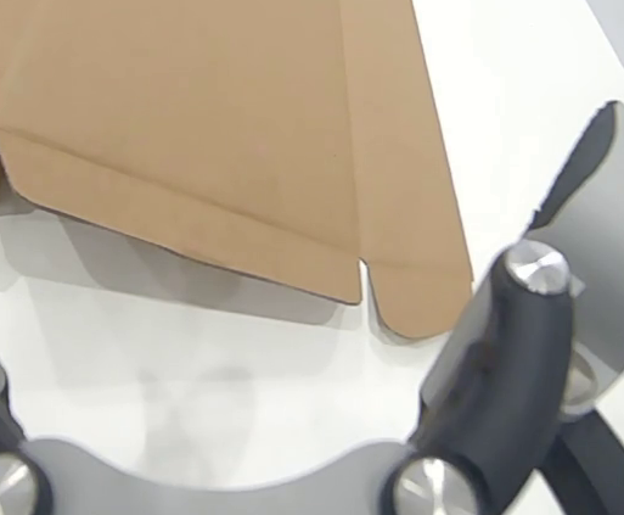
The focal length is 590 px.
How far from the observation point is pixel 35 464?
0.204ft

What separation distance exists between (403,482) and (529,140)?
1.311 ft

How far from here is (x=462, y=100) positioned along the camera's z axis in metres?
0.43

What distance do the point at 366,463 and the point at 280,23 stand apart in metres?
0.36

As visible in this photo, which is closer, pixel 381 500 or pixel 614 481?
pixel 381 500

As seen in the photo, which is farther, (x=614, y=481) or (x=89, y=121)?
(x=89, y=121)

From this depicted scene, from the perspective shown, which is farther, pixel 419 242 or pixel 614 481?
pixel 419 242

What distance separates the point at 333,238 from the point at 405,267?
0.04 m

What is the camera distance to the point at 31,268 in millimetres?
278

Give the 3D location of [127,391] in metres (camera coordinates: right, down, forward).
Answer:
(-0.081, 0.059, 0.268)

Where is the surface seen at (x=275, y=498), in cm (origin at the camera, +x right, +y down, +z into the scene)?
(-0.4, 2.4, 6.7)

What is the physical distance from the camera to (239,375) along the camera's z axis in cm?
28.6

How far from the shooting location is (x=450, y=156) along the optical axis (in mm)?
395

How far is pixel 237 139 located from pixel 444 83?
0.19 metres

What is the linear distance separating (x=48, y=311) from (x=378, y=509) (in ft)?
0.79

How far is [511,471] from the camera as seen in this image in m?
0.07

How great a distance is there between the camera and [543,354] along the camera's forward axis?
81 millimetres

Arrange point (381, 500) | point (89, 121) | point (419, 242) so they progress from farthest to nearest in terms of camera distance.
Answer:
1. point (419, 242)
2. point (89, 121)
3. point (381, 500)

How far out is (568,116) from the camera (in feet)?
1.47

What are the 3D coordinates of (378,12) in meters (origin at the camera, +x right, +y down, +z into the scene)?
(0.057, -0.191, 0.446)

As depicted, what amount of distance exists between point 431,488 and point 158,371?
8.93 inches

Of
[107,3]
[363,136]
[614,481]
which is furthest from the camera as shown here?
[363,136]

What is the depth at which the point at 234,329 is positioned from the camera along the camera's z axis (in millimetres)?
296
